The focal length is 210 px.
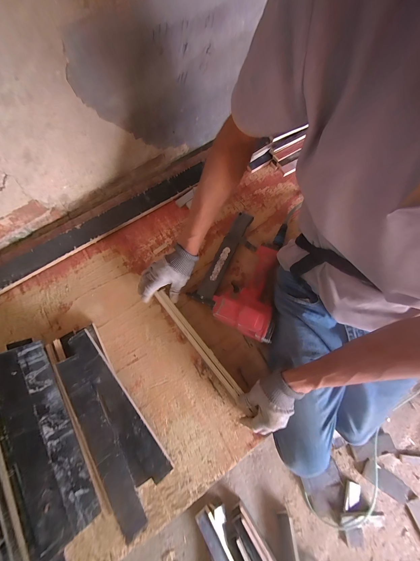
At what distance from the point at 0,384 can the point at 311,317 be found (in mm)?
664

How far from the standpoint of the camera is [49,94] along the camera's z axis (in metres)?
0.44

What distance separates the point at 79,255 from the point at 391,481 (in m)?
1.67

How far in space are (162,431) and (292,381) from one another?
1.079 ft

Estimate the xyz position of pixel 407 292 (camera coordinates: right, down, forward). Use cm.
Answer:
(25.7, 1.6, 27.5)

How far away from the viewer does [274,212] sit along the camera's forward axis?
0.69 m

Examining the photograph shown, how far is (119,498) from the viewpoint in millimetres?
424

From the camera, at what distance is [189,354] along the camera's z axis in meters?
0.55

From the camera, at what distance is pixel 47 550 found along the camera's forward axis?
1.176 feet

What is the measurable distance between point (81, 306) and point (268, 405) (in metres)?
0.52

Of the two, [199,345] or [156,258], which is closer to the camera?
[199,345]

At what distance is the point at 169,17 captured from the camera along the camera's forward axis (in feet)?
1.59

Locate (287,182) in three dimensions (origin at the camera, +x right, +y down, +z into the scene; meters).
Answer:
(0.266, -0.337, 0.731)

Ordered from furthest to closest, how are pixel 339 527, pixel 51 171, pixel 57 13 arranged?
pixel 339 527, pixel 51 171, pixel 57 13

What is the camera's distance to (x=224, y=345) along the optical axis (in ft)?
1.80

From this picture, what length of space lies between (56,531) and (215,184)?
2.278ft

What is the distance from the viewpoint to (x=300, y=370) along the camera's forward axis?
0.40 m

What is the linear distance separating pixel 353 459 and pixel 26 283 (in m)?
1.56

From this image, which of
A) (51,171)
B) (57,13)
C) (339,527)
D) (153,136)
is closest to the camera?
(57,13)

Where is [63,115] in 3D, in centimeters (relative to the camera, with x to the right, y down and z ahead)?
(-33.5, -37.6, 48.2)

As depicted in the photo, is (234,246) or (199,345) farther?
(234,246)

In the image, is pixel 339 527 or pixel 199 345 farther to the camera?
pixel 339 527

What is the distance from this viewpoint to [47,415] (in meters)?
0.45
